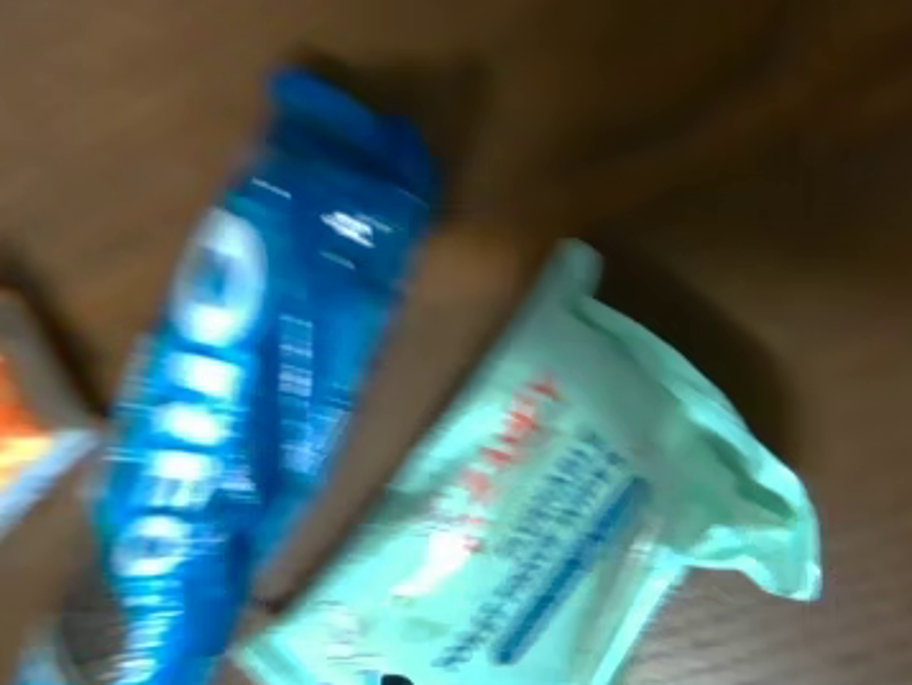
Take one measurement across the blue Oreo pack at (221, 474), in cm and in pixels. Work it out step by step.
Physical span ≈ 4.7 cm
Edges: (118, 432), (302, 508)
Span in the image = √((302 − 118)² + (508 − 432)²) = 199 px
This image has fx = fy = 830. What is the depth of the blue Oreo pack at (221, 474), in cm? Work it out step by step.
Depth = focal length × physical span / span in the image = 830 × 4.7 / 199 = 19.6 cm
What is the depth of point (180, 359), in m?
0.186
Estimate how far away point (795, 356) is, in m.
0.169
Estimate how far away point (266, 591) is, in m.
0.218
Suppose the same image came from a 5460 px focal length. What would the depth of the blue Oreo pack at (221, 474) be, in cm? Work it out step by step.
Depth = focal length × physical span / span in the image = 5460 × 4.7 / 199 = 129.0 cm
